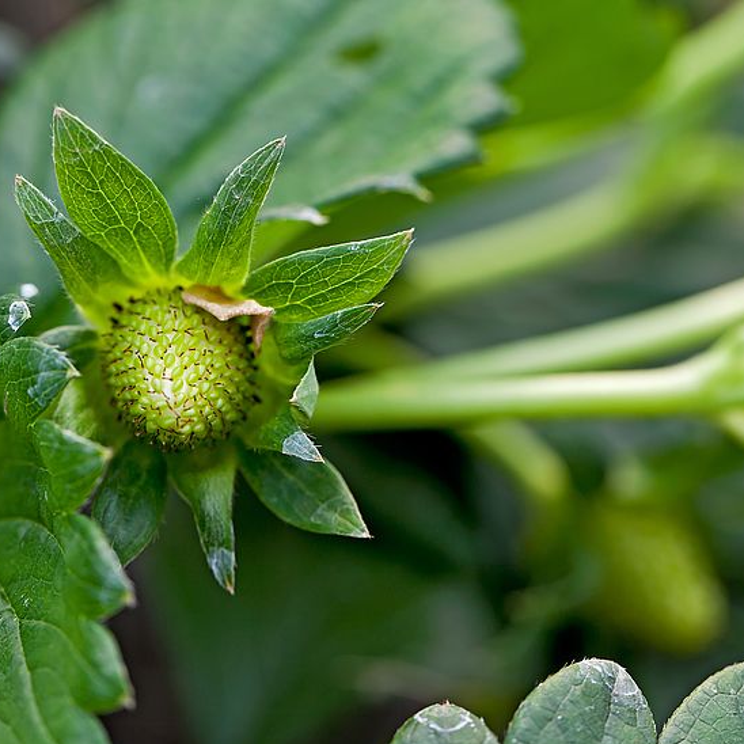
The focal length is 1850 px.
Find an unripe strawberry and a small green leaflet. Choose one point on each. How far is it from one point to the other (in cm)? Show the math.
Unripe strawberry: at (177, 371), depth ≈ 11.8 cm
Small green leaflet: at (113, 200), depth ≈ 11.6 cm
Gap across the image ≈ 1.1 cm
Depth gap = 11.8 − 11.6 = 0.2 cm
Straight-line distance = √(gap across the image² + depth gap²) = √(1.1² + 0.2²) = 1.1 cm
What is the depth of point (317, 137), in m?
0.153
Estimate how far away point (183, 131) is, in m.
0.157
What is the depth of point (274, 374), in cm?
12.0
